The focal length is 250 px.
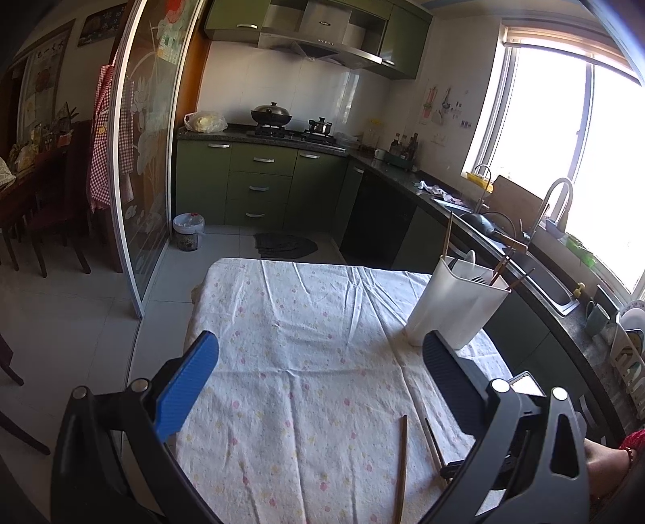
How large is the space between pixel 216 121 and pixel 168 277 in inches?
44.45

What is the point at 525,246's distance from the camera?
0.76 m

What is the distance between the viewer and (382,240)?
1.40m

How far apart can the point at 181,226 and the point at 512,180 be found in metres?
2.25

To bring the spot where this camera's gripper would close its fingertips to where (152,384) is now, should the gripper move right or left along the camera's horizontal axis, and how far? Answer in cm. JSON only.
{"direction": "left", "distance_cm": 5.8}

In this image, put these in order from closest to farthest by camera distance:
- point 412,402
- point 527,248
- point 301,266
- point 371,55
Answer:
point 412,402, point 301,266, point 527,248, point 371,55

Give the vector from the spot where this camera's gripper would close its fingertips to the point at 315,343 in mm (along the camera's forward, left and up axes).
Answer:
(244, 6, -87)

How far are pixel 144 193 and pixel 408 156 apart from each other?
186.3 centimetres

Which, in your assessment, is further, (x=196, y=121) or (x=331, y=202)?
(x=331, y=202)

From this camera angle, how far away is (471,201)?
133.5 cm

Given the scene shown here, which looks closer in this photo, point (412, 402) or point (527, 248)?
point (412, 402)

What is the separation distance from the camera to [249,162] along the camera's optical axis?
1615 millimetres

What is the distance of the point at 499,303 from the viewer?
345 millimetres

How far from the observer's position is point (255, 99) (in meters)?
1.77

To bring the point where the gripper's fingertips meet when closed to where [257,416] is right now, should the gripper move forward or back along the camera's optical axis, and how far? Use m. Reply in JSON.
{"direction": "forward", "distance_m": 0.124}

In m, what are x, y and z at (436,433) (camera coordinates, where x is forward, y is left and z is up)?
(0.265, -0.167, -0.242)

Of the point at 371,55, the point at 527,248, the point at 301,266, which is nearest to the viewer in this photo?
the point at 301,266

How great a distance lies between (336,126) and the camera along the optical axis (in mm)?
2112

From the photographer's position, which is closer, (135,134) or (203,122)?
(135,134)

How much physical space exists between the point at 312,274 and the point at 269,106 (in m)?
1.67

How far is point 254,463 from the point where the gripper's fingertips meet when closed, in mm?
211

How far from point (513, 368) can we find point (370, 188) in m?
1.28

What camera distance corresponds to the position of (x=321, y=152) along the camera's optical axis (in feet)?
5.64

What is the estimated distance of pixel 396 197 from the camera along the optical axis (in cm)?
124.7

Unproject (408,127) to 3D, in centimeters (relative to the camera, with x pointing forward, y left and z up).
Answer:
(183.3, -78.0, 120.3)

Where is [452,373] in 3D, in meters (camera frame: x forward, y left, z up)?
(0.081, -0.052, -0.043)

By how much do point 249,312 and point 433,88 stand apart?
85.89 inches
